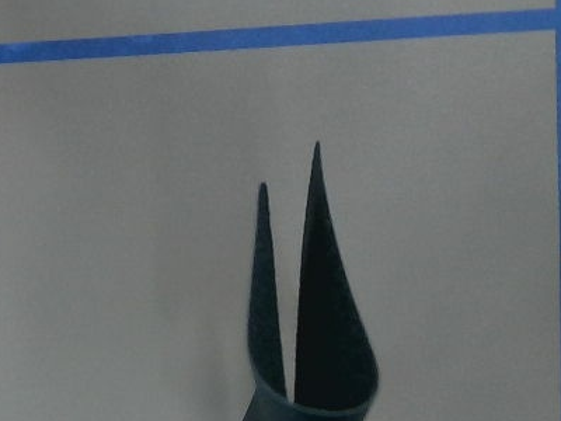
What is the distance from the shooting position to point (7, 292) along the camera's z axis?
328mm

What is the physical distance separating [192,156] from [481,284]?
6.07 inches

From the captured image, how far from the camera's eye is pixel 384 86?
314 millimetres

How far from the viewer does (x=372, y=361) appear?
138mm

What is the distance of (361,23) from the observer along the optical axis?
0.311 meters

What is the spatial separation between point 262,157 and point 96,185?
0.086 meters

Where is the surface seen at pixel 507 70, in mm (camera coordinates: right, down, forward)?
(108, -67, 313)

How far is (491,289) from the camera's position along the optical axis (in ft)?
1.062

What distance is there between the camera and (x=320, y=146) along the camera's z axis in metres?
0.317

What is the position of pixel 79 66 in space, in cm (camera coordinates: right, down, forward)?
(-10.1, -7.2, 31.6)

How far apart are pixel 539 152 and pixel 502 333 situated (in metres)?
0.089

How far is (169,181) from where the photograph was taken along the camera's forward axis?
12.62 inches

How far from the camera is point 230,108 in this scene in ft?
1.038

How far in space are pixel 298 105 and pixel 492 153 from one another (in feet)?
0.315

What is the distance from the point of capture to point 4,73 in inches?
12.48

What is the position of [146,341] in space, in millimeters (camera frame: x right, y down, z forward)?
(-68, 67, 329)

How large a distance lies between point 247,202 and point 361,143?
63mm

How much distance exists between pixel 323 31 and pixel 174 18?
7.3 centimetres
